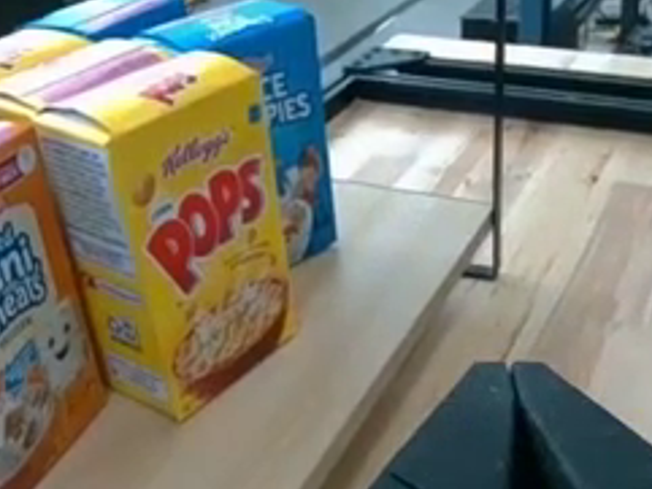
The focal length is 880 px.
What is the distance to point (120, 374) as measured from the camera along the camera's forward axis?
35.8 centimetres

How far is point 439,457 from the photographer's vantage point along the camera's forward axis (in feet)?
0.25

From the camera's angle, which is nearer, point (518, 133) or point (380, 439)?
point (380, 439)

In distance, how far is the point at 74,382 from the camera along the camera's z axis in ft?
1.11

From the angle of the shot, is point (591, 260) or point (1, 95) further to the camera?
point (591, 260)

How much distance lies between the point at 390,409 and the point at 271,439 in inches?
3.49

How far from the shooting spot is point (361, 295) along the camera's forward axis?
1.386ft

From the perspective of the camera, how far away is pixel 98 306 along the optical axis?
1.108 feet

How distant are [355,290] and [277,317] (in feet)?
0.18

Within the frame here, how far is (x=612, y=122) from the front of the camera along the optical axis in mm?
684

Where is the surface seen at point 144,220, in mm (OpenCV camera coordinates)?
(-61, -8, 310)

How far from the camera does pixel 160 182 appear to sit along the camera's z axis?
0.31 m

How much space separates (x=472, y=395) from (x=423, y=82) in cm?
68.5

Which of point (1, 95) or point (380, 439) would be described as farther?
point (380, 439)

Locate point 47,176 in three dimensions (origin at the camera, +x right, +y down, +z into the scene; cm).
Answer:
(-9.2, -2.3, 30.9)

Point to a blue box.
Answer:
[277,109]

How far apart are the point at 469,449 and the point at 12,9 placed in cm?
377.9

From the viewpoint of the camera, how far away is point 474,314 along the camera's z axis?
1.563 ft
